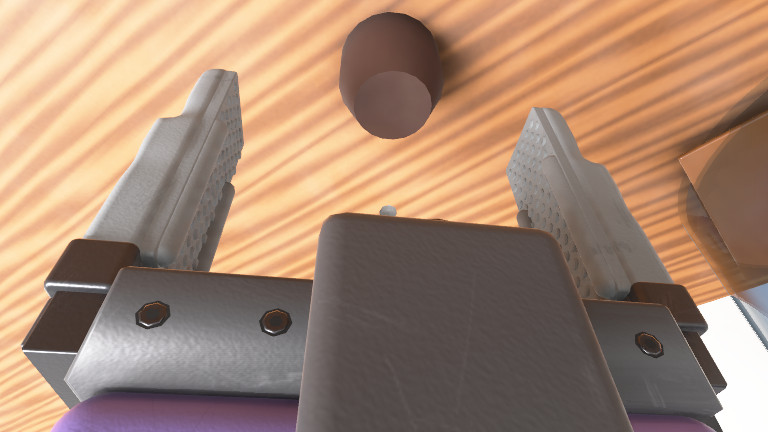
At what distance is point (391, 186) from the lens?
26.9 centimetres

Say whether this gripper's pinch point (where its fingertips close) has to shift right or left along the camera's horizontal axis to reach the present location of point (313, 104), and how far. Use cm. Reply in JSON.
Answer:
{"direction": "left", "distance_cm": 3.6}

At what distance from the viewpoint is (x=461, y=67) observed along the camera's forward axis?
217 mm

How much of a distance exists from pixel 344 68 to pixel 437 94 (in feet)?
0.133

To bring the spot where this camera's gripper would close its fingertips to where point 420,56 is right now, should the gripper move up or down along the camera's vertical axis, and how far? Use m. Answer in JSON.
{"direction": "up", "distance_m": 0.033}

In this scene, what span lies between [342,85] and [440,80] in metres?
0.042

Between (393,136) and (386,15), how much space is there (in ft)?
0.171

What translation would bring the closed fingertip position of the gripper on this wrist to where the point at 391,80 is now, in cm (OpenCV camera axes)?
(0.3, -2.2, 2.2)

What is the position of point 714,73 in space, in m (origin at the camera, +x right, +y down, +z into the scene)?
(0.161, -0.069, 0.221)

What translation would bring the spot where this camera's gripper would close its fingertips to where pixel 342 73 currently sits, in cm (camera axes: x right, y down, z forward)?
(-1.8, -2.9, 3.6)

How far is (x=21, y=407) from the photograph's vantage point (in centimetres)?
47.9

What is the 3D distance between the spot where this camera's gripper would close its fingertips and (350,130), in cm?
8.9

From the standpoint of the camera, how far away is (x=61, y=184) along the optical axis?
264 millimetres

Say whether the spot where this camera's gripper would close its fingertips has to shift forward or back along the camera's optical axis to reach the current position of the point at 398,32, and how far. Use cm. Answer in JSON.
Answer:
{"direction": "forward", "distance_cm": 2.8}

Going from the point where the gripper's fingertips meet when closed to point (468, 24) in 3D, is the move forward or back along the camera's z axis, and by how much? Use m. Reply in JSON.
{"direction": "forward", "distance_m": 0.047}

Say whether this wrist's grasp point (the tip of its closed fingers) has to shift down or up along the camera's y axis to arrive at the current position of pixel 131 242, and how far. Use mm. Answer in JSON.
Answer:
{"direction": "down", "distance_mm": 36}

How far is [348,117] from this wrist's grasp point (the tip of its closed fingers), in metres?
0.084

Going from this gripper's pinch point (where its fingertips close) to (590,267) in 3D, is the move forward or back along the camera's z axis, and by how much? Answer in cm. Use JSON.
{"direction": "back", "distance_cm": 5.1}

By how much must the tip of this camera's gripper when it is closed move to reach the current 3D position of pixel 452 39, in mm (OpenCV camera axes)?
(31, -50, 52)

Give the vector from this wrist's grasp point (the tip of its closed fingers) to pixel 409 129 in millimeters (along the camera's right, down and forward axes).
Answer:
(11, -6, 38)
